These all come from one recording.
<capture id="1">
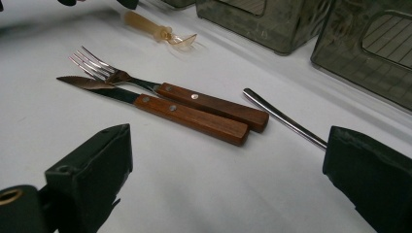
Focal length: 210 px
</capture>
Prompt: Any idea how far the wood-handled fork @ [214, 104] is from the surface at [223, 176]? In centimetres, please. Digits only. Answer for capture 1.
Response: 5.7

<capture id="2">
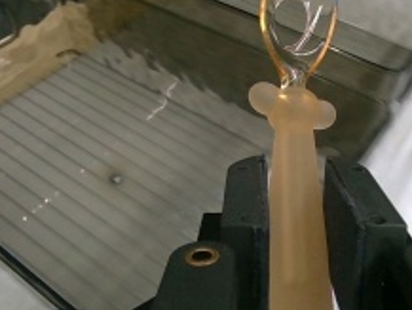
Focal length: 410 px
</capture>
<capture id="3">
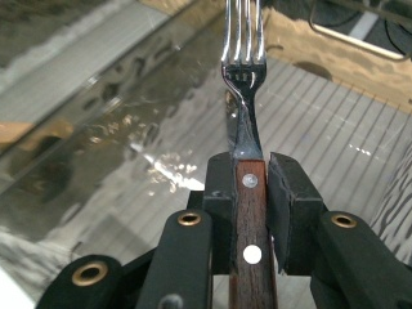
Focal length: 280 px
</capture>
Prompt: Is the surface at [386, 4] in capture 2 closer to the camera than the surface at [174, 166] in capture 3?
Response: nope

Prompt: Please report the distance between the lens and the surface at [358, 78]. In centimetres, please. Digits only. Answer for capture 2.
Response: 21.2

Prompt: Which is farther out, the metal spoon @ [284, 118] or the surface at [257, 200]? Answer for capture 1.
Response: metal spoon @ [284, 118]

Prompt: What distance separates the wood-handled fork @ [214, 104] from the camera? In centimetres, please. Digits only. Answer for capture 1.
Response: 16.8

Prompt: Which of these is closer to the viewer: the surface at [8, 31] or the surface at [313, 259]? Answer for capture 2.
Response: surface at [313, 259]

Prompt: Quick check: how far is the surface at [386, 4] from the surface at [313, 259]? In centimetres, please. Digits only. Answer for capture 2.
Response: 31.4

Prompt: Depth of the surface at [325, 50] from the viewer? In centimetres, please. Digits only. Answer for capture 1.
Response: 18.8

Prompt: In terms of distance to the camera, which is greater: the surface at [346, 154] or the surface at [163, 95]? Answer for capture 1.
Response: surface at [163, 95]

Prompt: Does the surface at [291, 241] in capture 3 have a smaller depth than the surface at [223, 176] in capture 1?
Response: yep

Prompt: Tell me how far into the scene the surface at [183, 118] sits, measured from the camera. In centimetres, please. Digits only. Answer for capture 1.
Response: 16.2

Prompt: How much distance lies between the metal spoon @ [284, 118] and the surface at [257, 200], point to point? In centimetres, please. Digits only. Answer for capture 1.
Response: 6.9

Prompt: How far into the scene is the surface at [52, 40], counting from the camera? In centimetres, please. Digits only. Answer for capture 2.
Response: 33.4

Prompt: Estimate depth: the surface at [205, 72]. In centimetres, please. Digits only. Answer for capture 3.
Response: 20.6

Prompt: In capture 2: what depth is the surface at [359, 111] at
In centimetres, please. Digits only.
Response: 20.2

